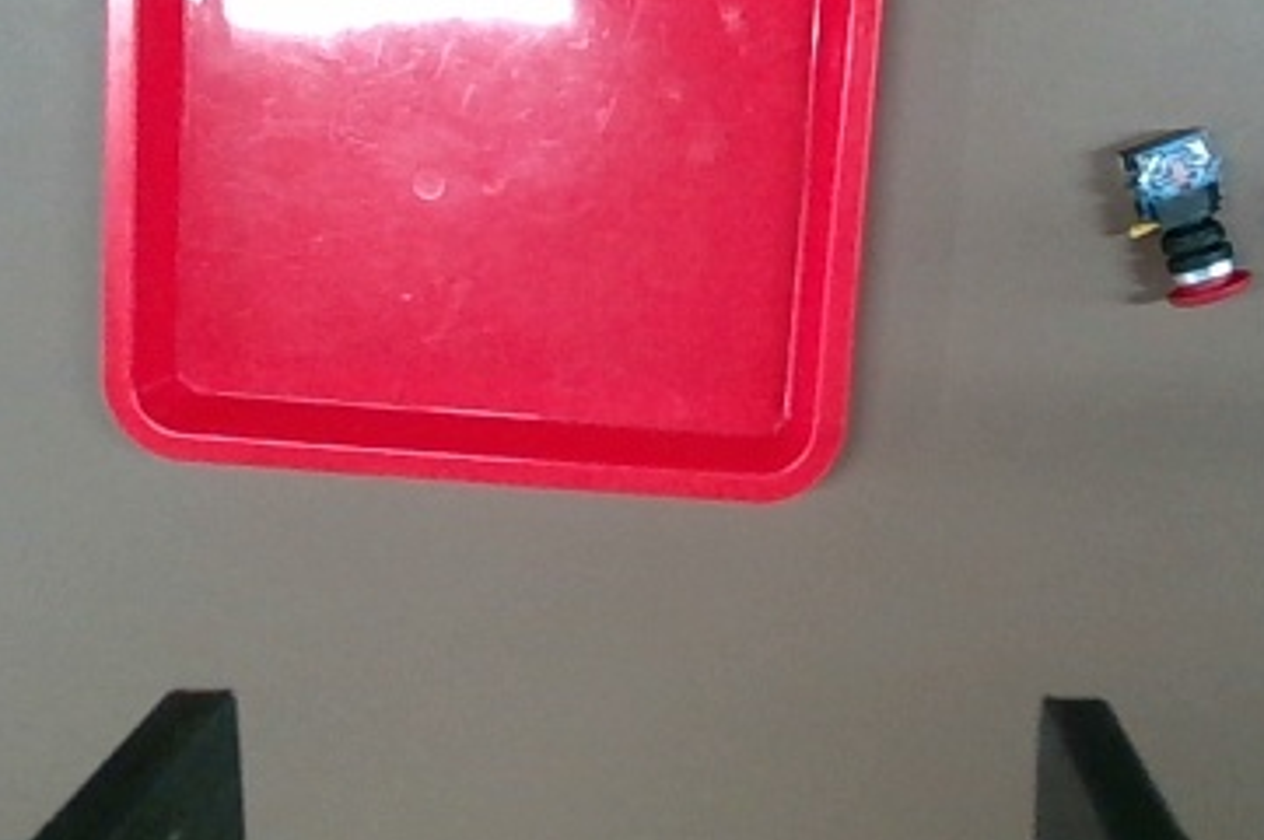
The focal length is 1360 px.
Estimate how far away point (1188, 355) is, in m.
0.642
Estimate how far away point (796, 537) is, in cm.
65.1
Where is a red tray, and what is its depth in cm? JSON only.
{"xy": [491, 166], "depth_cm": 62.2}
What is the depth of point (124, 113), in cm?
59.1
